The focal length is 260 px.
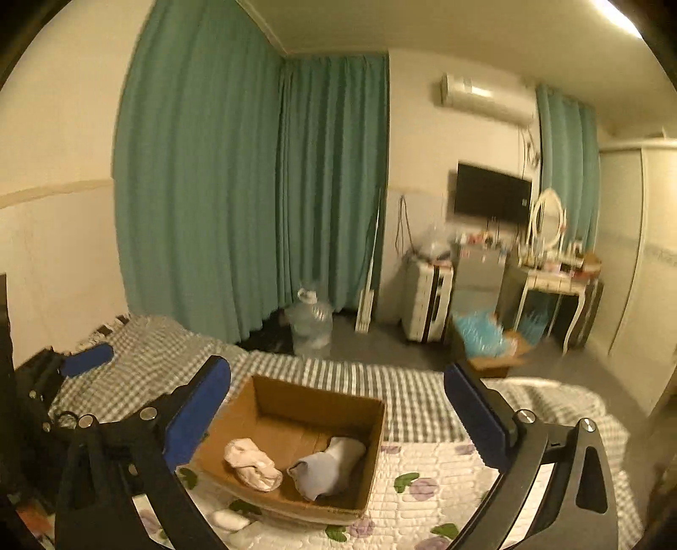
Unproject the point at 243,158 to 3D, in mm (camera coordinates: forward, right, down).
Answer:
(1458, -603, -800)

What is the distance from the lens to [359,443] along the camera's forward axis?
0.363 meters

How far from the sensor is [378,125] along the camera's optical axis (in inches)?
72.99

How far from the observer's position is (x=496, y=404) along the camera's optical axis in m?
0.071

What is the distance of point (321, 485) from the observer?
280mm

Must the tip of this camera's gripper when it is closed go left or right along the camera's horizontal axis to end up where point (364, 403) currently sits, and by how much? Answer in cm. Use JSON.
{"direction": "right", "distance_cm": 3.8}

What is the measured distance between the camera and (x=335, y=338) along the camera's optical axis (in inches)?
78.80

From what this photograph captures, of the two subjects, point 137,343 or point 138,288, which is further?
point 138,288

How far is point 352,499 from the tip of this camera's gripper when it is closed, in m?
0.319

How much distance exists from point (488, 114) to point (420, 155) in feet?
2.522

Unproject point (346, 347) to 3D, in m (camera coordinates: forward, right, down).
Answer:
(1.900, 0.063, 0.468)

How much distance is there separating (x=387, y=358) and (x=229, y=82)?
6.803ft

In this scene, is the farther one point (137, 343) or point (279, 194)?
point (279, 194)

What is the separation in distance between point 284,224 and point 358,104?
1218mm

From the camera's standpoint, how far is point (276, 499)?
213 mm

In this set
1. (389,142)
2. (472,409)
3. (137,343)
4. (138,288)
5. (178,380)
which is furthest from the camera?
(389,142)

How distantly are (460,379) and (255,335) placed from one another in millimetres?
1944

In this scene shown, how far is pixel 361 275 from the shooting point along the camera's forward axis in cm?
223.5

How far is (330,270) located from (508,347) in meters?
1.557

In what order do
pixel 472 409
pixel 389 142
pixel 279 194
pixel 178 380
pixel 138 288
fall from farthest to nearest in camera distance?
pixel 279 194
pixel 389 142
pixel 138 288
pixel 178 380
pixel 472 409

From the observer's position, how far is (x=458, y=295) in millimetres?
1714

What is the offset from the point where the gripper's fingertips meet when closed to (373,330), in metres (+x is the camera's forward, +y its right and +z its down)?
(2.002, 0.297, 0.351)

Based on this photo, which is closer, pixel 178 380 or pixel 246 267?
pixel 178 380

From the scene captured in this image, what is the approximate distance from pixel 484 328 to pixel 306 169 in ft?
5.913

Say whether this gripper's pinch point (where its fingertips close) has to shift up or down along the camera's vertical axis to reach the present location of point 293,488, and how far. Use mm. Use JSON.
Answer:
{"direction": "down", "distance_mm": 271}

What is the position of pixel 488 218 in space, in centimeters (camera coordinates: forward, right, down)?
(186.3, 125.0, -53.9)

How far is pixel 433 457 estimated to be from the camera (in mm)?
351
